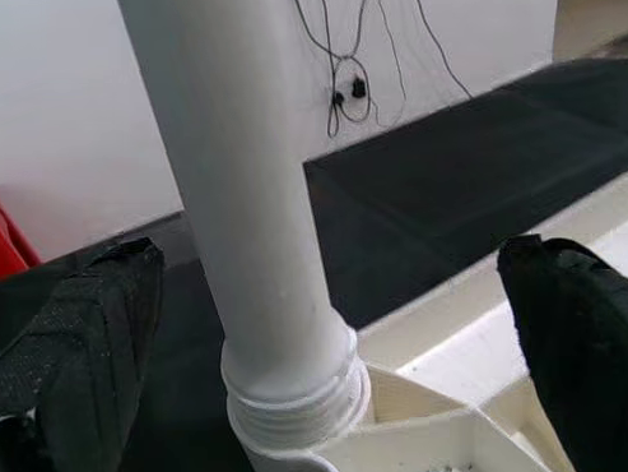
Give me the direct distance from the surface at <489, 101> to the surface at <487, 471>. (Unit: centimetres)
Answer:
~33.2cm
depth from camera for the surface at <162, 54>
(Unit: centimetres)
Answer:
~13.5cm
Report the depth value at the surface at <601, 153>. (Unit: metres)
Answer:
~0.346m
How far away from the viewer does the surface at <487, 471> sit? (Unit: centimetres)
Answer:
~19.0cm
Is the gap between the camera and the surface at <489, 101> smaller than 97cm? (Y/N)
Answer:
Y
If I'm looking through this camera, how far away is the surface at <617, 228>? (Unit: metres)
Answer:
~0.284m
